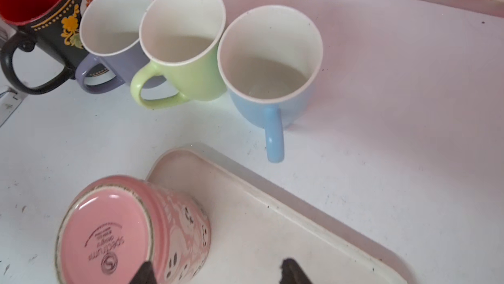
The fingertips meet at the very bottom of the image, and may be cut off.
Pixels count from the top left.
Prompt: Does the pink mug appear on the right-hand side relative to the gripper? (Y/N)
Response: N

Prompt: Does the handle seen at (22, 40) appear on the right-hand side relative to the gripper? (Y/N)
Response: N

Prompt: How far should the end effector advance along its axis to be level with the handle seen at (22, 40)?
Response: 23.6 cm

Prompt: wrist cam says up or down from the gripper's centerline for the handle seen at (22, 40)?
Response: Up

